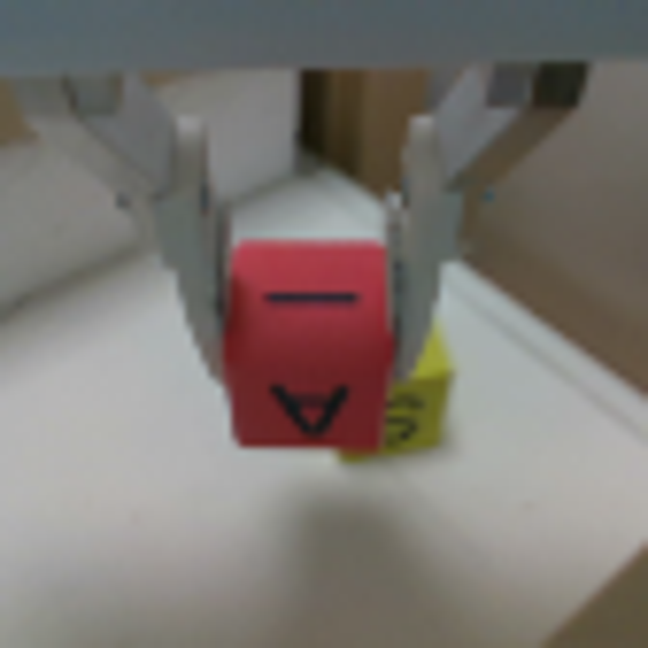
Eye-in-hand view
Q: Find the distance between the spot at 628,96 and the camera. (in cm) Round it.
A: Looking through the camera, the spot at 628,96 is about 35 cm away.
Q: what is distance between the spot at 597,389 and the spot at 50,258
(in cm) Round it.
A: The segment joining the spot at 597,389 and the spot at 50,258 has a length of 20 cm.
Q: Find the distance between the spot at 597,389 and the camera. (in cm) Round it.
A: The distance between the lens and the spot at 597,389 is 28 cm.
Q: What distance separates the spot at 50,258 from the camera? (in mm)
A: The estimated depth of the spot at 50,258 from the camera is 303 mm.
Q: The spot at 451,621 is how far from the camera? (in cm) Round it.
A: The camera sees the spot at 451,621 at a depth of 22 cm.
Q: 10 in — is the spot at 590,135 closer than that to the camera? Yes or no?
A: no
